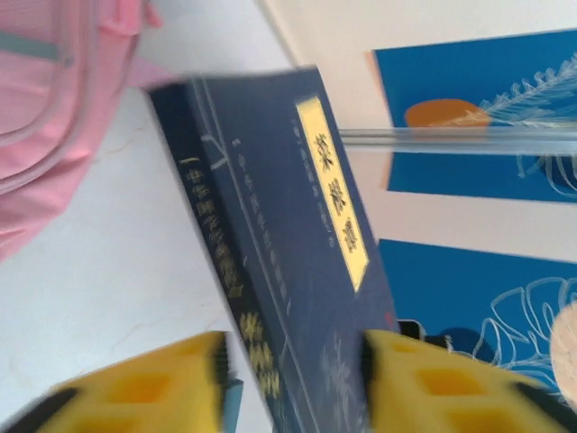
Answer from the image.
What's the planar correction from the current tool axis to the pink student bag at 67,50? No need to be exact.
Left by 13 centimetres, up by 7 centimetres.
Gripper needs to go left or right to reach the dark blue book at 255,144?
Left.
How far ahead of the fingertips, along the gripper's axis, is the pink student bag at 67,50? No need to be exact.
16 centimetres.
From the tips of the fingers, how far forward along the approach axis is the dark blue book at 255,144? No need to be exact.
4 centimetres.
